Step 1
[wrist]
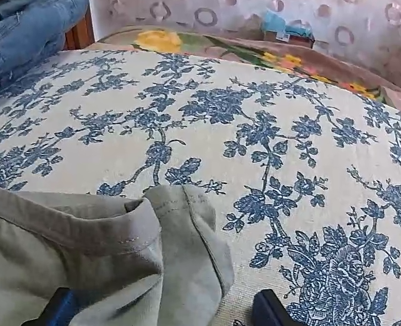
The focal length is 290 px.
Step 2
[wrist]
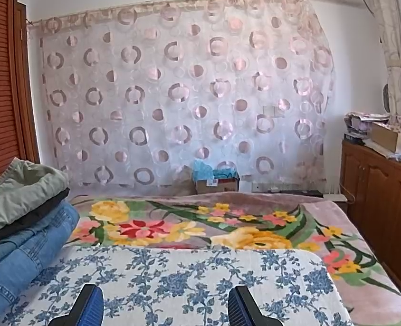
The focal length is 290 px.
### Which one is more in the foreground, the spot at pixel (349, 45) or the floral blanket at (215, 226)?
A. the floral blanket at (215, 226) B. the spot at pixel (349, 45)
A

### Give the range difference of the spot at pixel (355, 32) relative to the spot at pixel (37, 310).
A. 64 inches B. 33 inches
A

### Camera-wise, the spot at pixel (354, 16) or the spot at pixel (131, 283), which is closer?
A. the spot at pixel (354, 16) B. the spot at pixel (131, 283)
B

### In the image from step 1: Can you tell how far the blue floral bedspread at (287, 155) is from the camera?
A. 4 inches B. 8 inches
B

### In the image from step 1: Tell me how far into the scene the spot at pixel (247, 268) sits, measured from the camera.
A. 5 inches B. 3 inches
A

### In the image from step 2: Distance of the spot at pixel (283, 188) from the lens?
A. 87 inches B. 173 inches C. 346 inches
A

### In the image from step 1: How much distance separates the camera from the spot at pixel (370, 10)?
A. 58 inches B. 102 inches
A

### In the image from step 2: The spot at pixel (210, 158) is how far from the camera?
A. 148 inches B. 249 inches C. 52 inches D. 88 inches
D

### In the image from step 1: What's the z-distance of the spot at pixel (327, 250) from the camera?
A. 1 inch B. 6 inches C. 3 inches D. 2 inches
B

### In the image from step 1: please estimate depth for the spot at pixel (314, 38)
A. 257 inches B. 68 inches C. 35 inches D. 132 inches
B

